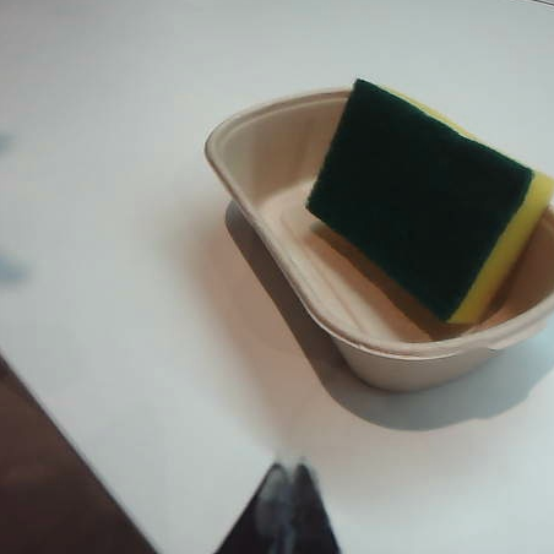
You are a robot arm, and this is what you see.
In the direction the fingers point, how far is the sponge near [423, 211] ahead of the jaws?
A: 153 mm
B: 56 mm
C: 253 mm
D: 93 mm
A
how much do we shift the wrist sideways to center the fingers on the sponge near [423, 211]
A: 42 mm to the right
B: 42 mm to the left
A
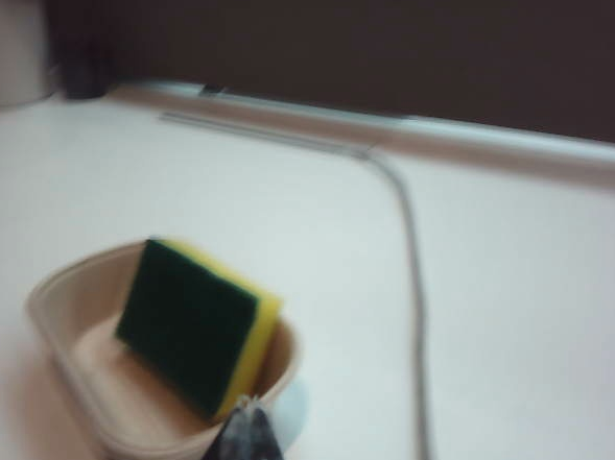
In the direction the fingers point, how far is the cleaning sponge ahead of the jaws?
A: 511 mm
B: 149 mm
C: 276 mm
B
how much do we shift the wrist sideways to center the fingers on the cleaning sponge
A: 49 mm to the left
B: 49 mm to the right
A
